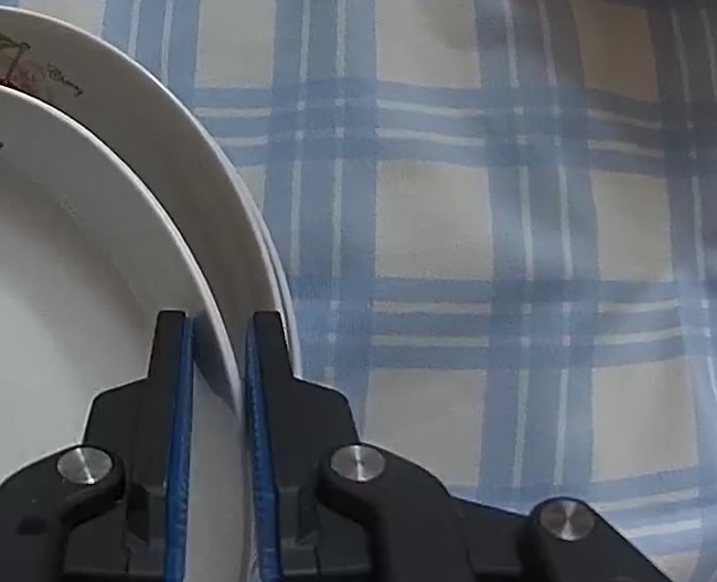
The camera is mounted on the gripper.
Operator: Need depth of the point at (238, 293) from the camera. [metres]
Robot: 0.127
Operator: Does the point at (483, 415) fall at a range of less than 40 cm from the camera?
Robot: Yes.
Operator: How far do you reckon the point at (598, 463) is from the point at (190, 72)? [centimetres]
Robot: 14.8
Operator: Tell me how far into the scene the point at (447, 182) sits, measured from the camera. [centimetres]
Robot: 16.7
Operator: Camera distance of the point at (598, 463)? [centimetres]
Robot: 16.0
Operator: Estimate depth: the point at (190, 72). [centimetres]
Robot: 17.1
